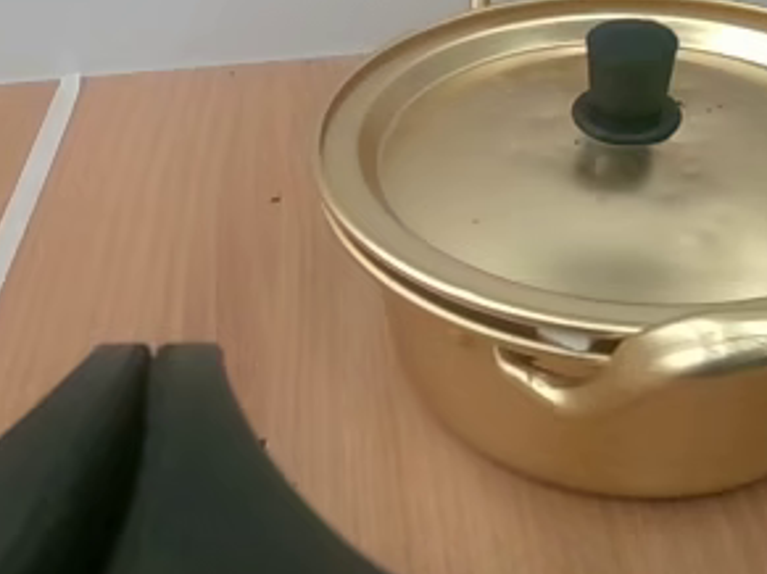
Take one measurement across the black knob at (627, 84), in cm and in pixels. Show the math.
True size ≈ 3.2 cm
Edges: (627, 19), (627, 143)
Apparent size = 143 − 19 = 124 px
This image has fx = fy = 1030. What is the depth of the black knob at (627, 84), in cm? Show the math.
Depth = focal length × true size / apparent size = 1030 × 3.2 / 124 = 26.6 cm
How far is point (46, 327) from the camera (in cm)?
35.0
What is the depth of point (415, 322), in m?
0.260
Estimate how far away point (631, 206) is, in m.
0.248
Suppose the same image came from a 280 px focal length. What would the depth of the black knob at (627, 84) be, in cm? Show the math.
Depth = focal length × true size / apparent size = 280 × 3.2 / 124 = 7.2 cm
